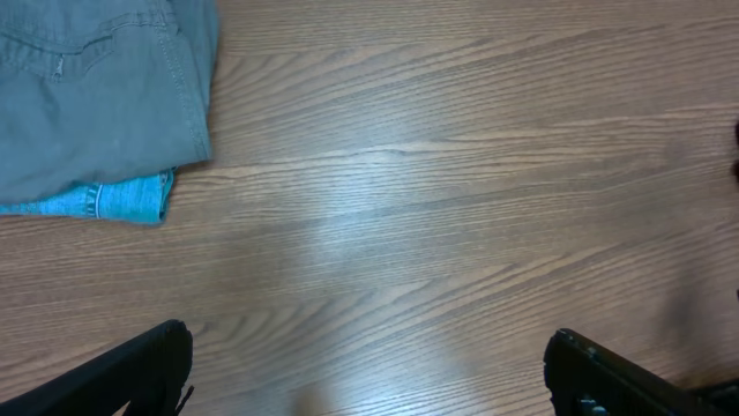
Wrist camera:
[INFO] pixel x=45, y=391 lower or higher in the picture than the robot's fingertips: Lower.
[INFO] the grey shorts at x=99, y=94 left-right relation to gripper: Left.
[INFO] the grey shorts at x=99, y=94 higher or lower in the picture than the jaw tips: Higher.
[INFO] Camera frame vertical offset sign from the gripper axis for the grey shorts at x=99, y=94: Up.
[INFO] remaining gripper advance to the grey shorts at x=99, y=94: 25.3cm.
